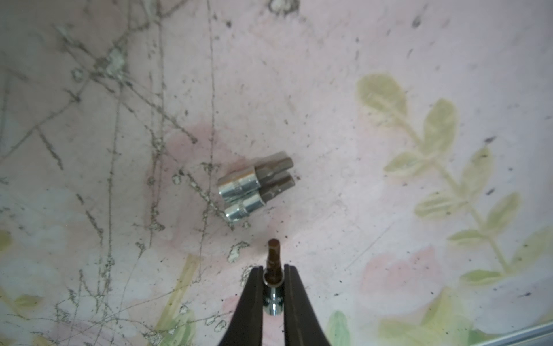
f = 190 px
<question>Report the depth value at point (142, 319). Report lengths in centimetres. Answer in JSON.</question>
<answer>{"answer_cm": 13.7}</answer>
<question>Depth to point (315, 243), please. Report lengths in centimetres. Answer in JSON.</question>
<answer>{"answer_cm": 11.0}</answer>
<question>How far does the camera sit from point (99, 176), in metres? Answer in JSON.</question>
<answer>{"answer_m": 0.090}</answer>
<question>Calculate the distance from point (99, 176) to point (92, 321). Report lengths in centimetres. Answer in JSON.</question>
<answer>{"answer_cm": 11.9}</answer>
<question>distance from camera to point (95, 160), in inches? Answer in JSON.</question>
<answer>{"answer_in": 3.4}</answer>
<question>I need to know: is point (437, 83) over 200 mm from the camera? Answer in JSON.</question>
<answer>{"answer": false}</answer>
